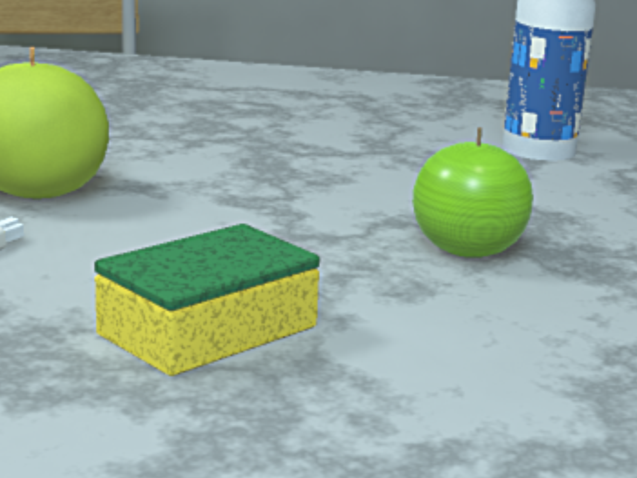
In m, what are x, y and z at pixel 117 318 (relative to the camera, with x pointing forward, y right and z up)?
(0.538, -0.088, -0.035)

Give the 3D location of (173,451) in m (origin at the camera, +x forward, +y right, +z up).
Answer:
(0.462, -0.055, -0.081)

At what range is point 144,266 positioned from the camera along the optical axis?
539 mm

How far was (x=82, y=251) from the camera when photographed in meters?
0.65

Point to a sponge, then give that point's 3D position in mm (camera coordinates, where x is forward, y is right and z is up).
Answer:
(205, 297), at (519, -48, -25)

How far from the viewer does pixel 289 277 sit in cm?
55.3

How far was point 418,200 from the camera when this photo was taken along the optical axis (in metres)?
0.66

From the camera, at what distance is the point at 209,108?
94.9 cm

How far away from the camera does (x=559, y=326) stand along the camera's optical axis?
23.20 inches

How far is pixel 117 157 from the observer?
81.5 cm

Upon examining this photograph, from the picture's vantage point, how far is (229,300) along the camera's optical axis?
52.9 centimetres

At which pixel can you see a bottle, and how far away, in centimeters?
[550, 53], 84.0 centimeters

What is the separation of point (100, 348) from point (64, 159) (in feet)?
0.60
